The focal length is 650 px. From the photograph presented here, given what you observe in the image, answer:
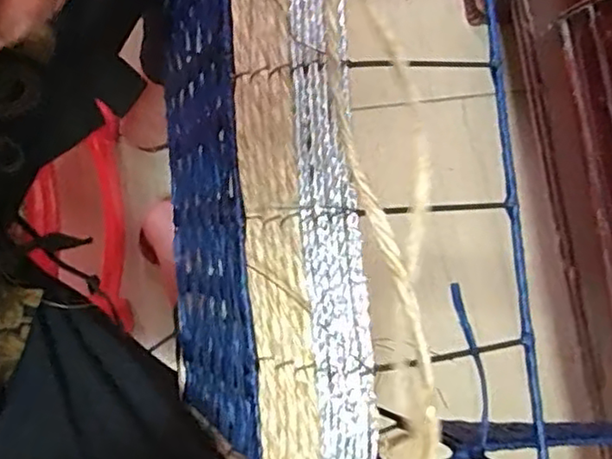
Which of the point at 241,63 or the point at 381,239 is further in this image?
the point at 241,63

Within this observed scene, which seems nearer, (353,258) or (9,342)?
(353,258)

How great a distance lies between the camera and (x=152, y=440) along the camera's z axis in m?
0.40

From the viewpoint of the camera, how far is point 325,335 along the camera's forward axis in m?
0.30

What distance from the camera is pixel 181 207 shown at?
1.384 ft

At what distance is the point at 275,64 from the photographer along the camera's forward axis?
29.8 centimetres

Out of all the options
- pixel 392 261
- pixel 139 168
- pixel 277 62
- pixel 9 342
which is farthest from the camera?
pixel 139 168

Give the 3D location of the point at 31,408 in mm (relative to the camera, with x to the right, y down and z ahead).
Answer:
(-166, 107, 394)

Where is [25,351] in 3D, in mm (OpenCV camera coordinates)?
(-176, 76, 405)

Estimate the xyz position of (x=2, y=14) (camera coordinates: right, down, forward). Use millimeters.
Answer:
(-110, -77, 218)

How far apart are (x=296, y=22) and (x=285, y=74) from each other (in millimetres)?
26

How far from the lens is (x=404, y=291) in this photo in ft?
0.83

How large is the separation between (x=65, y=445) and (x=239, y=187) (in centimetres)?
20.4

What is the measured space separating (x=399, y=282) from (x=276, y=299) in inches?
2.84

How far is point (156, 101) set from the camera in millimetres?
701

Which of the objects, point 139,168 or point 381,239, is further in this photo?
point 139,168

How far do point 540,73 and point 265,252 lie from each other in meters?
0.54

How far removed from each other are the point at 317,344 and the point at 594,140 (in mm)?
486

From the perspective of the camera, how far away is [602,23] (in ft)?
2.08

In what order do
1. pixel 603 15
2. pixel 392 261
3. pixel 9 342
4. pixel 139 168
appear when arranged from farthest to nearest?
pixel 139 168 > pixel 603 15 > pixel 9 342 > pixel 392 261

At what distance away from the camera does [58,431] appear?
39.6 centimetres

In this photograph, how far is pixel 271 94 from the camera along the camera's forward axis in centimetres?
29.8

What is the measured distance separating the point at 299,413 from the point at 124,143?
0.58 m
